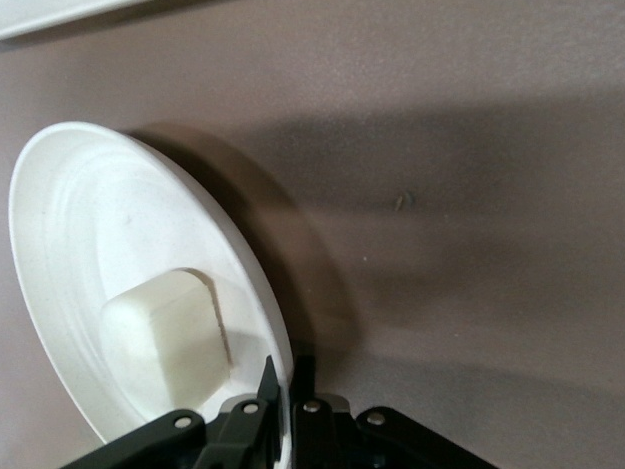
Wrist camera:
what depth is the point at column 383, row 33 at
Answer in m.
Close to 0.110 m.

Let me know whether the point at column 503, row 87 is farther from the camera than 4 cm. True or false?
true

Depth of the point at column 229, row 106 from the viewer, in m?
Somewhere near 0.147 m.

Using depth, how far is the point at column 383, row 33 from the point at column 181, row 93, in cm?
About 8.8 cm, straight-line.

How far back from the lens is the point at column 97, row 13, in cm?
It's about 16.8 cm away.

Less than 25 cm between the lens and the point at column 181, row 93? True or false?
true

